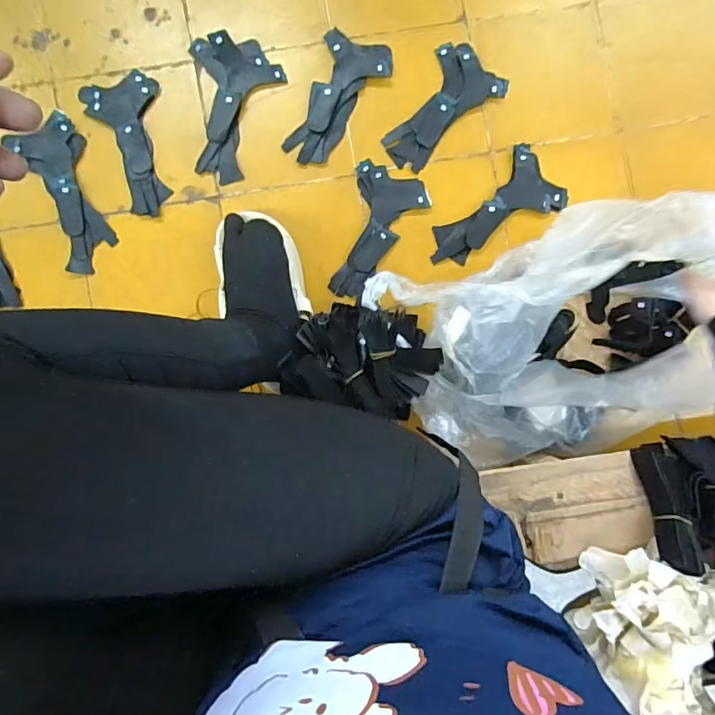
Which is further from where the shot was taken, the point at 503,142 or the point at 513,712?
the point at 503,142

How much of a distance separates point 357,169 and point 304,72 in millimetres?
157

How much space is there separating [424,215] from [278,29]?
331 millimetres

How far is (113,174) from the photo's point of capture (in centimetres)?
63.3

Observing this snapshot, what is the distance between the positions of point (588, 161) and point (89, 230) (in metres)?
0.704

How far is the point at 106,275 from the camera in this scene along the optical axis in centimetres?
63.6

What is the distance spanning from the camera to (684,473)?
0.542 metres

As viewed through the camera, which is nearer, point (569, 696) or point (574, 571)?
point (569, 696)

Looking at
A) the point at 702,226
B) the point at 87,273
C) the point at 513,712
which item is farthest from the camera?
the point at 87,273

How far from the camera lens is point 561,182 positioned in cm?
67.7

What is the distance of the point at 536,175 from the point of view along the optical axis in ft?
2.203

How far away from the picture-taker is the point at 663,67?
682mm

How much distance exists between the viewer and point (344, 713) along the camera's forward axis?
212mm

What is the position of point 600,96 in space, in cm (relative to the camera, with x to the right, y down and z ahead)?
(35.1, -37.7, 68.7)

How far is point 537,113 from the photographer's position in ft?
2.241

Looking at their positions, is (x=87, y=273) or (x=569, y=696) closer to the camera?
(x=569, y=696)

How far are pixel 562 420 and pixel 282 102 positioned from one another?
570 mm

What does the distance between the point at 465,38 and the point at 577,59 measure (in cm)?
16.7

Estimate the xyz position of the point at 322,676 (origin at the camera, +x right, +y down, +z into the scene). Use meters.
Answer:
(-0.018, 0.161, 0.240)

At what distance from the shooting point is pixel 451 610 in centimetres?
31.6

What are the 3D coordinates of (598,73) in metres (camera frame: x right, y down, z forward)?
(0.350, -0.411, 0.688)

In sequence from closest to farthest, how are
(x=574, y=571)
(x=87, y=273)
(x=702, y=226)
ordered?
(x=702, y=226), (x=574, y=571), (x=87, y=273)

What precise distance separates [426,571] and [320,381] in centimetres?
26.7
